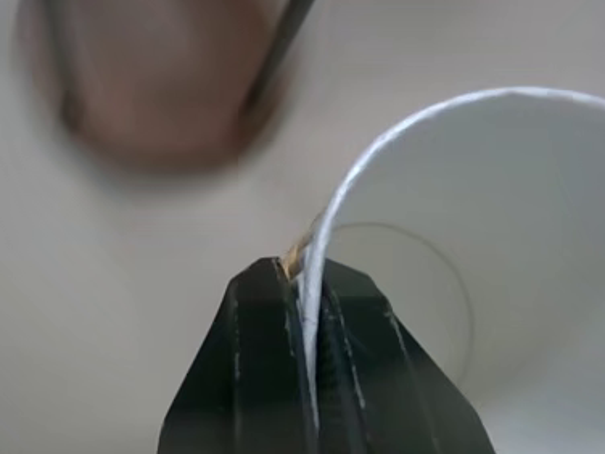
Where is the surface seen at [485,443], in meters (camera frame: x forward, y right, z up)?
(0.063, 0.018, -0.021)

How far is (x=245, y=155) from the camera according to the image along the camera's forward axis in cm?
23.4

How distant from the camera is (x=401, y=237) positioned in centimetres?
13.8

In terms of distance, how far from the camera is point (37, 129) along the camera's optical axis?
215 millimetres

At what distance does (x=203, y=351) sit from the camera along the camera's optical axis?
2.77 inches

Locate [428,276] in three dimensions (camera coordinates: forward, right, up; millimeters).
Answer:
(149, 29, -11)

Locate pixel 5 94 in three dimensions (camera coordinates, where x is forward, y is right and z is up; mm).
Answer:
(215, -106, 48)

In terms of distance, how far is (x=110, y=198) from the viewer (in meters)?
0.216

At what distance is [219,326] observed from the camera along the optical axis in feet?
0.239

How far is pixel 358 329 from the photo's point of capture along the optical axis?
0.230ft

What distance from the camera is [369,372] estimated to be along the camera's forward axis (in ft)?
0.216

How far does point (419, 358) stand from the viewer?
6.9 centimetres
